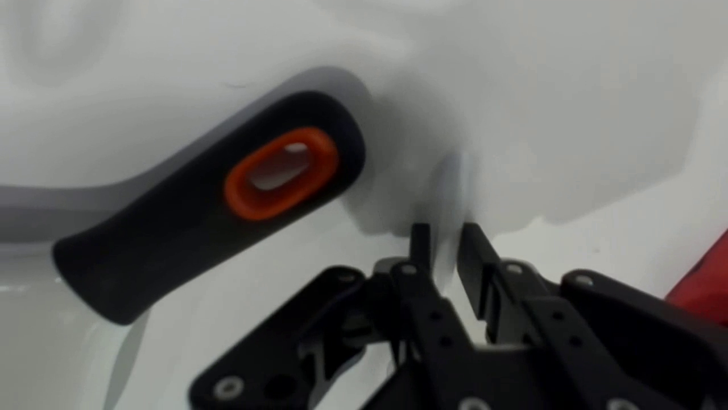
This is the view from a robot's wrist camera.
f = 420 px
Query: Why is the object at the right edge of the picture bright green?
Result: The object at the right edge is not green; it is red.
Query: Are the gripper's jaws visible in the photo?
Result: Yes, they are visible.
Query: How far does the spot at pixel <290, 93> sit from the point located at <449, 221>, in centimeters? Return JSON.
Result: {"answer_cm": 8.0}
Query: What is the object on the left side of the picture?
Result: It is a black handle with an orange-rimmed hole near one end, apparently belonging to a kitchen utensil or pan.
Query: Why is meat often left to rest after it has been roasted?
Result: Resting allows the juices to redistribute, so that the meat stays moist when it is carved.
